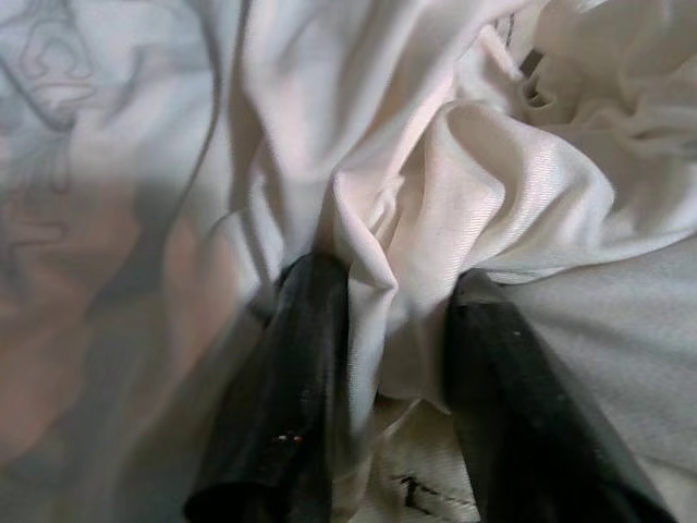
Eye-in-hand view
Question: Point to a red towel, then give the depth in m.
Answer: can't see any red towel

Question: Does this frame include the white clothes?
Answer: yep

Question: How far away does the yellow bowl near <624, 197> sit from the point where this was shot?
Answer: no yellow bowl visible

